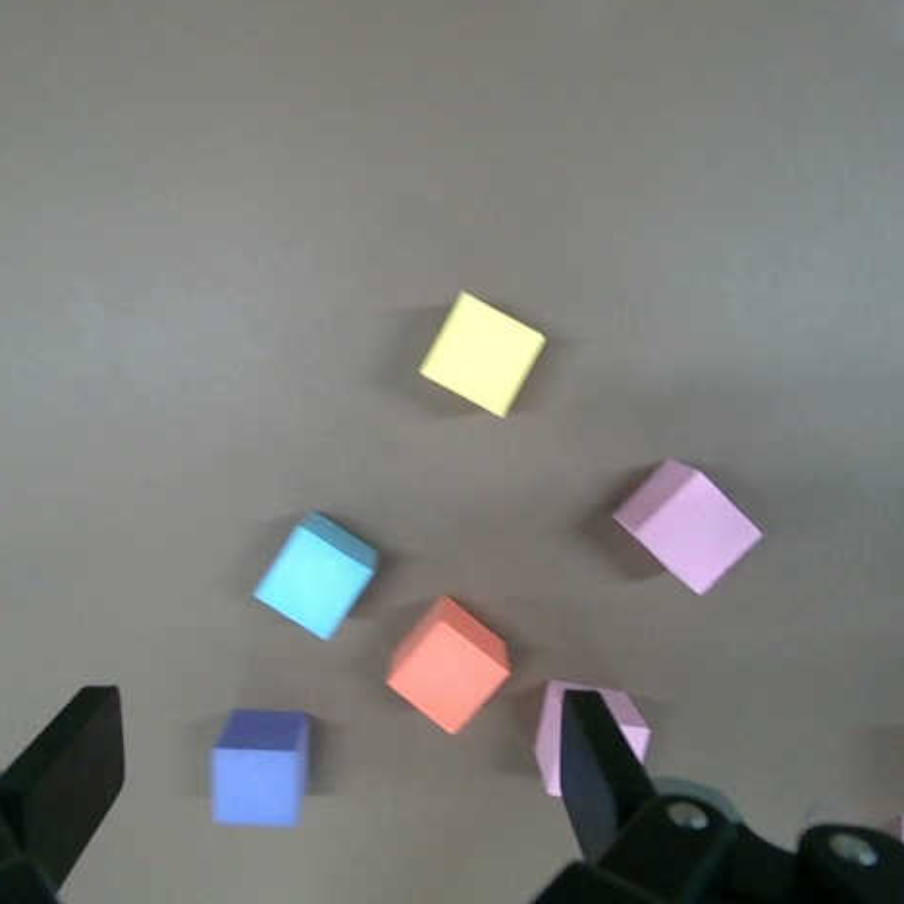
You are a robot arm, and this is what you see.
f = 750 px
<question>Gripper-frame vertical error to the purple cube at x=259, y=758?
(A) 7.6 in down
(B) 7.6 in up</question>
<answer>(A) 7.6 in down</answer>
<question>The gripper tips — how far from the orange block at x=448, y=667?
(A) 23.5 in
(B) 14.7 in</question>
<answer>(B) 14.7 in</answer>
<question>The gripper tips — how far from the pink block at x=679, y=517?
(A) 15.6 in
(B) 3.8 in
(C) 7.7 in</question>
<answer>(A) 15.6 in</answer>
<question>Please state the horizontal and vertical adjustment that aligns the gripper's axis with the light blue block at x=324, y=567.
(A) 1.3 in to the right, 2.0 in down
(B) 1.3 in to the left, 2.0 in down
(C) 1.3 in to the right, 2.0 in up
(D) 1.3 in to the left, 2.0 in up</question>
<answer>(B) 1.3 in to the left, 2.0 in down</answer>
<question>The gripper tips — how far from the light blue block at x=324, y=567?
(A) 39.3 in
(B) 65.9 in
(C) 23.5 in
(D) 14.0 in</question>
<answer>(D) 14.0 in</answer>
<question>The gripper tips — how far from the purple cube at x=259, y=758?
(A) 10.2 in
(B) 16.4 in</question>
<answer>(B) 16.4 in</answer>
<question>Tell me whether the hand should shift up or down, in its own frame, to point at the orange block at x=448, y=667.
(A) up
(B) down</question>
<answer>(B) down</answer>
